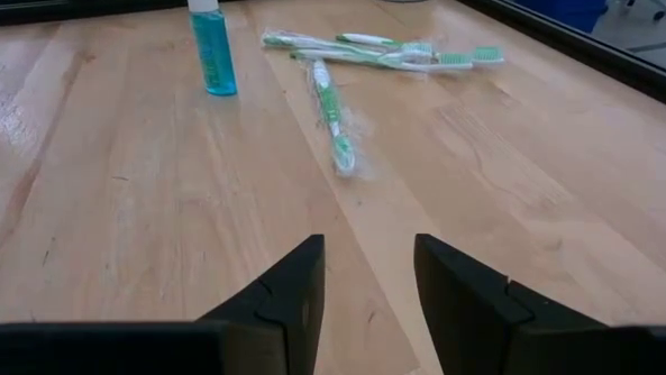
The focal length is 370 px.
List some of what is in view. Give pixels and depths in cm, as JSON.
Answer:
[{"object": "small blue white-capped tube", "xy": [208, 44], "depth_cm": 29.7}]

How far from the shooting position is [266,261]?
7.67 inches

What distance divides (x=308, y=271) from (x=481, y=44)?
40.8 cm

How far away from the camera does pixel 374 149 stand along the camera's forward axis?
10.41 inches

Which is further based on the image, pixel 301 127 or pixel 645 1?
pixel 645 1

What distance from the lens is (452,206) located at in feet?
0.731

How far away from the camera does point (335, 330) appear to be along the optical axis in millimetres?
166

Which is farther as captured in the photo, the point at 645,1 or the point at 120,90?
the point at 645,1

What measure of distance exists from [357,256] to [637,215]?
171 millimetres

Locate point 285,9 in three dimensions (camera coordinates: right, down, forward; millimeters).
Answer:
(-65, -246, 498)

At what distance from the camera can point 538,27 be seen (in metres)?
0.410

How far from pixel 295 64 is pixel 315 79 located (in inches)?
1.83

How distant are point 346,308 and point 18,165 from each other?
0.842ft

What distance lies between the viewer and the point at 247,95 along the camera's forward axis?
0.325 m

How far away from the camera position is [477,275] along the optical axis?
0.076 m

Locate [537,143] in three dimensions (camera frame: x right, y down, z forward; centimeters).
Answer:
(15.2, -3.3, 26.8)

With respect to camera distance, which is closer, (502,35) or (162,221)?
(162,221)

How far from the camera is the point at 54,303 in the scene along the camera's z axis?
6.99 inches
